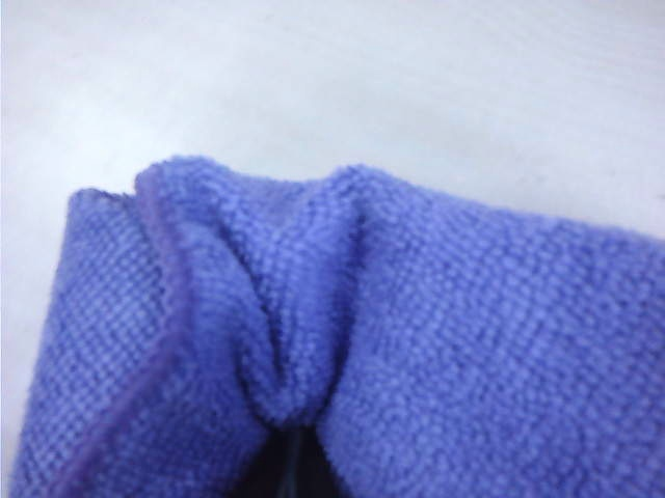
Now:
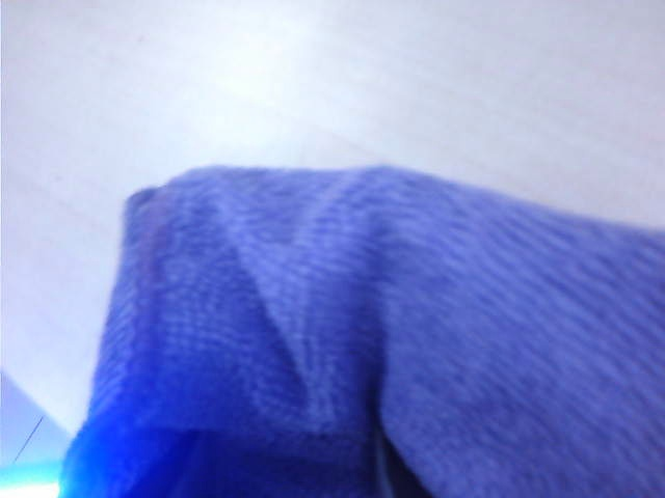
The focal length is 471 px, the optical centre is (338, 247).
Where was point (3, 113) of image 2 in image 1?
out of view
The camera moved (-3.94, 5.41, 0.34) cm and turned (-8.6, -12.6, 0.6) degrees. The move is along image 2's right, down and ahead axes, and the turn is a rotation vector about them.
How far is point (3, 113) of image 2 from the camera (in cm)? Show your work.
Same point in image 1: out of view, so can't triangulate
Depth ≈ 15.3 cm
